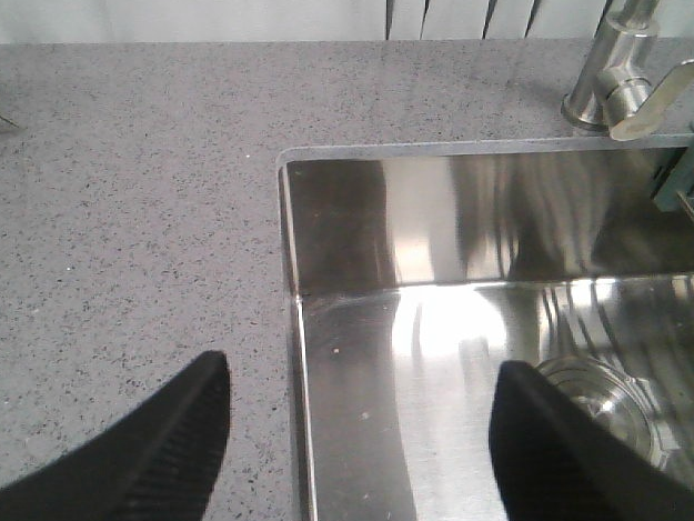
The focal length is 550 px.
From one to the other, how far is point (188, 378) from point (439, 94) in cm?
46.2

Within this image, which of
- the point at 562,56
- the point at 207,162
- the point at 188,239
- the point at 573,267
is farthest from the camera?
the point at 573,267

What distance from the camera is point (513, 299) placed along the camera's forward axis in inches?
23.96

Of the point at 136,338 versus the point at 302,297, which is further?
the point at 302,297

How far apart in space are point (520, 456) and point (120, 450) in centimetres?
7.1

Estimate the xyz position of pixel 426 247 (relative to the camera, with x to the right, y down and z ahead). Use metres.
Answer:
(0.081, -0.014, 0.563)

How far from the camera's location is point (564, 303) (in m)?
0.61

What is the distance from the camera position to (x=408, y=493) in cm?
47.6

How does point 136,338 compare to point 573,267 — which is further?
point 573,267

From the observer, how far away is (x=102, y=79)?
1.599ft

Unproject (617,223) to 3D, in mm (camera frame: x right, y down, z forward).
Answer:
(277, -38, 571)

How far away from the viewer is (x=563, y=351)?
0.57m

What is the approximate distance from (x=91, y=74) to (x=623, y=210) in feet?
1.72

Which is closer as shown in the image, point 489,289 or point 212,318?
point 212,318

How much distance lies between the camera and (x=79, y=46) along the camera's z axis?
517 millimetres

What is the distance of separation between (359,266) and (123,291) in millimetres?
270

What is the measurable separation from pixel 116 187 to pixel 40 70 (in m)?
0.18

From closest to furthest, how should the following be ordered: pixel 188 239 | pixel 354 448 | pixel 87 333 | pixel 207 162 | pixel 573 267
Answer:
pixel 87 333
pixel 188 239
pixel 207 162
pixel 354 448
pixel 573 267

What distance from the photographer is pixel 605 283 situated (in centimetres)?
62.8

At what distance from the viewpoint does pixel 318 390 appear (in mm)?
526

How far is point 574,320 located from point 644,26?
0.980 ft

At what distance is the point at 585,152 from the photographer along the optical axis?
19.29 inches

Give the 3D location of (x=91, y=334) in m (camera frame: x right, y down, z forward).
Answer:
(-0.153, 0.045, 0.330)
